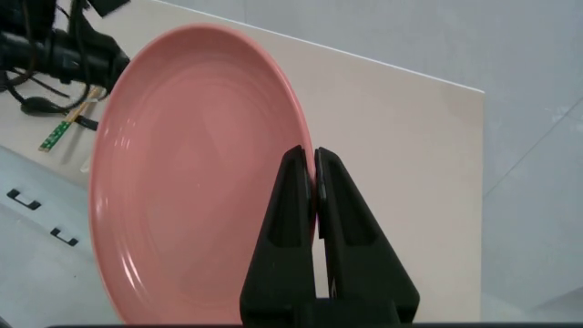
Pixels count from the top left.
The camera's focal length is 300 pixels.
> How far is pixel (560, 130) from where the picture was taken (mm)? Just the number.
670
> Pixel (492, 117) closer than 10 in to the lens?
nope
